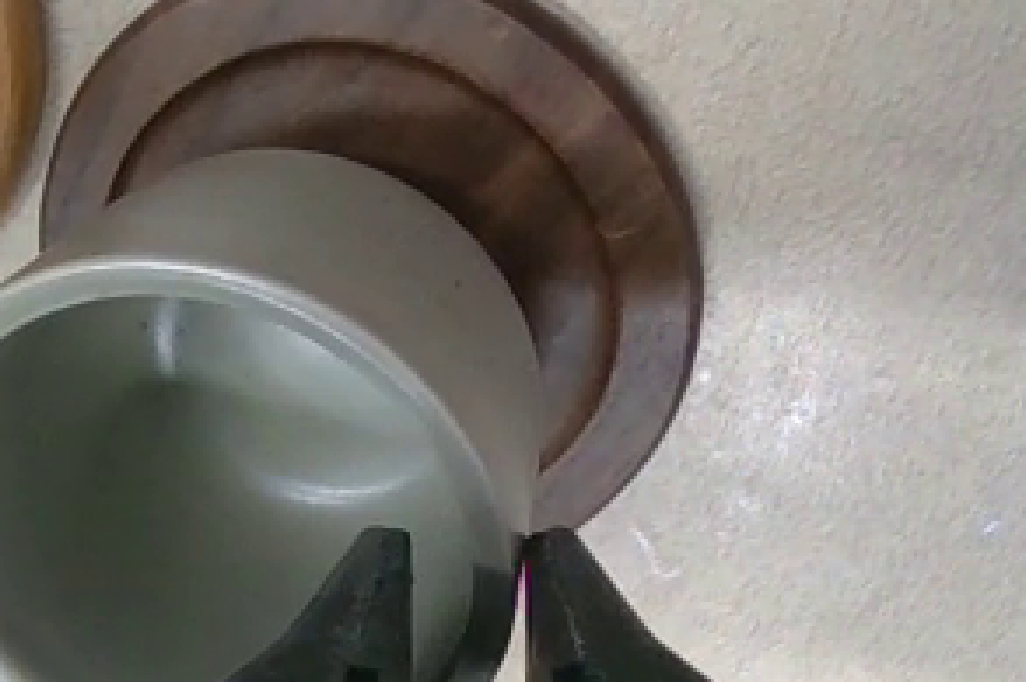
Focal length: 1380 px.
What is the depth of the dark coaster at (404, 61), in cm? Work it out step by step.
Physical size ≈ 8.2 cm
Edge pixels: (131, 27), (693, 348)
Size in the image = √((693 - 131)² + (348 - 27)²) = 647 px
Distance from the camera = focal length × physical size / size in the image = 1380 × 8.2 / 647 = 17.5 cm
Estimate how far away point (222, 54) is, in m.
0.170
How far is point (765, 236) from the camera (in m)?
0.177
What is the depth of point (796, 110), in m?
0.169
